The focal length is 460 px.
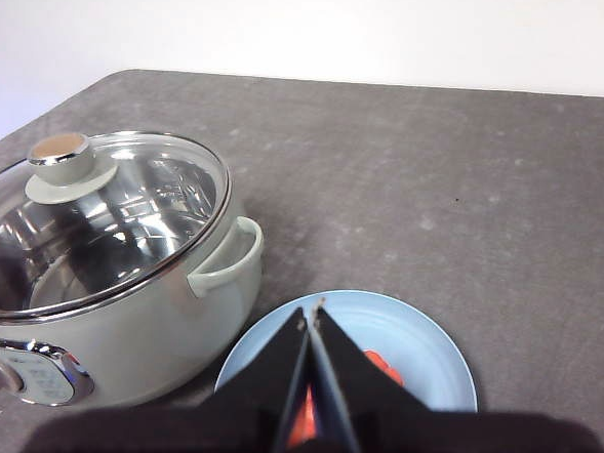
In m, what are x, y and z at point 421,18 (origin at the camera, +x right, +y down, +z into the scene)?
(0.183, -0.316, 0.707)

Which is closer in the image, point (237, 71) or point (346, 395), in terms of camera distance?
point (346, 395)

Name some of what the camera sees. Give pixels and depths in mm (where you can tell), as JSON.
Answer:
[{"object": "pumpkin", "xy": [384, 367]}, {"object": "lid", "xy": [95, 216], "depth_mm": 460}, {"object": "blue plate", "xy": [424, 339], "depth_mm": 389}]

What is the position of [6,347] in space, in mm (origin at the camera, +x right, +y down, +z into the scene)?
(-196, 81, 311)

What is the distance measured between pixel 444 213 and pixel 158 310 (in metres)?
0.336

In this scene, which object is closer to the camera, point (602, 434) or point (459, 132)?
point (602, 434)

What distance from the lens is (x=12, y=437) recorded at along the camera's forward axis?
0.392m

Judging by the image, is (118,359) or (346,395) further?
(118,359)

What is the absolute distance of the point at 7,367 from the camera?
32.2cm

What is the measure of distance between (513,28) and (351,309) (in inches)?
19.72

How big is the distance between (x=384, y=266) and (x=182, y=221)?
21.4cm

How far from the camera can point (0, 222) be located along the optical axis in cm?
40.5

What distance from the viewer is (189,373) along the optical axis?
0.375 m

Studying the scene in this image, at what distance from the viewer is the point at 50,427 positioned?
0.055 m

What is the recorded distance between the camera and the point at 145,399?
1.206 feet

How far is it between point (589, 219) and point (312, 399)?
1.553ft

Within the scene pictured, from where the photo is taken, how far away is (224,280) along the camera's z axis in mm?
333

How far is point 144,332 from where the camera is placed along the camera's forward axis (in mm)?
327
